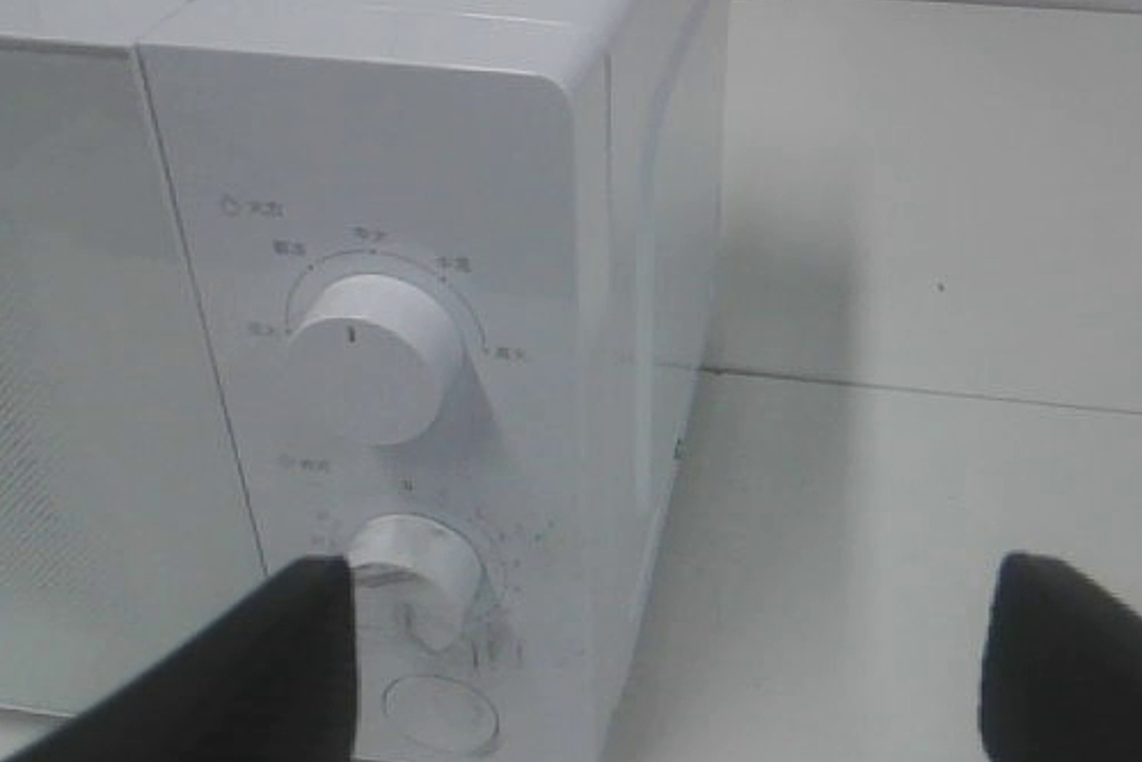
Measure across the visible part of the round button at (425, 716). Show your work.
True size ≈ 3.5 cm
Opposite edges: (385, 716), (495, 716)
Size in pixels = 495 - 385 = 110 px
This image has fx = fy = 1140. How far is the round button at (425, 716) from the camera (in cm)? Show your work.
Depth = focal length * true size / size in pixels = 1140 * 3.5 / 110 = 36.3 cm
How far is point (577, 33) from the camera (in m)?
0.25
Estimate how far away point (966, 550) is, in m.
0.47
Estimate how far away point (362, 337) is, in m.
0.25
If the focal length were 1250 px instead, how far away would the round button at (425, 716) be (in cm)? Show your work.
Depth = focal length * true size / size in pixels = 1250 * 3.5 / 110 = 39.8 cm
